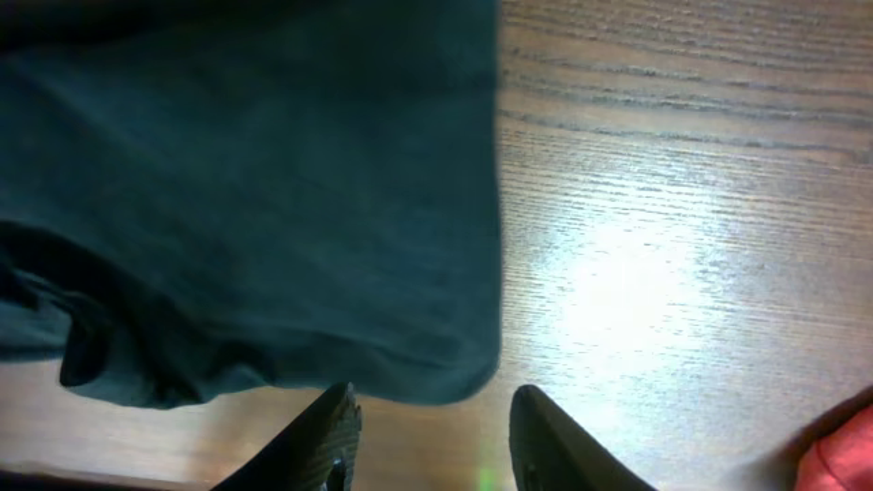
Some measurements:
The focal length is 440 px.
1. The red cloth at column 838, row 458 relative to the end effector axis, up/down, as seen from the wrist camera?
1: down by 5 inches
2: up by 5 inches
1
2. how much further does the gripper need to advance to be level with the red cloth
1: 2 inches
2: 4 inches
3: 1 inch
2
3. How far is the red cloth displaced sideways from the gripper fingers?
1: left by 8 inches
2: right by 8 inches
2
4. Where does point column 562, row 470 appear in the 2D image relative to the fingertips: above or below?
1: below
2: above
1
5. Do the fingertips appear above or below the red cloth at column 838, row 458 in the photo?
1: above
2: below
1
